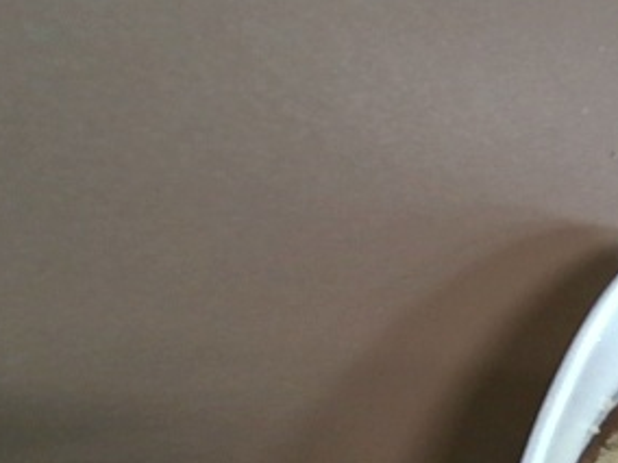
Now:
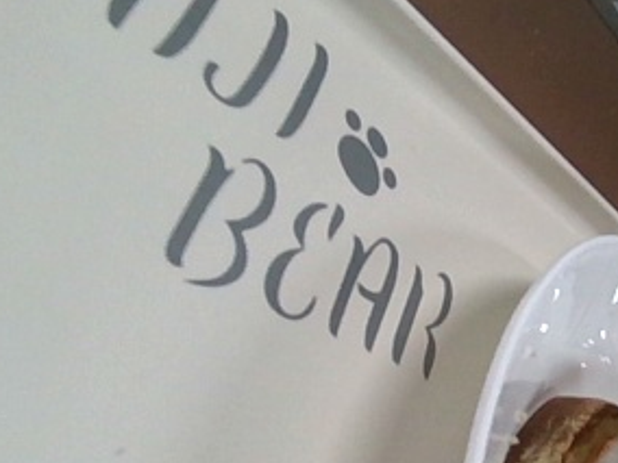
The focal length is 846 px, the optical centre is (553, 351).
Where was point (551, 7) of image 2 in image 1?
out of view
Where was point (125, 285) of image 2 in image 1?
out of view
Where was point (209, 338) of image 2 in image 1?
out of view
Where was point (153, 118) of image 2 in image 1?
out of view
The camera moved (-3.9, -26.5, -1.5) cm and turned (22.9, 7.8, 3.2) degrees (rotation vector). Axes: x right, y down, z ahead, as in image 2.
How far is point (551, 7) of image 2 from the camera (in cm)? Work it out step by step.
Match in image 1: out of view, so can't triangulate
Depth by eye ≈ 31.4 cm
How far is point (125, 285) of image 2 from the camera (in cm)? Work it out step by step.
Match in image 1: out of view, so can't triangulate
Depth by eye ≈ 13.8 cm
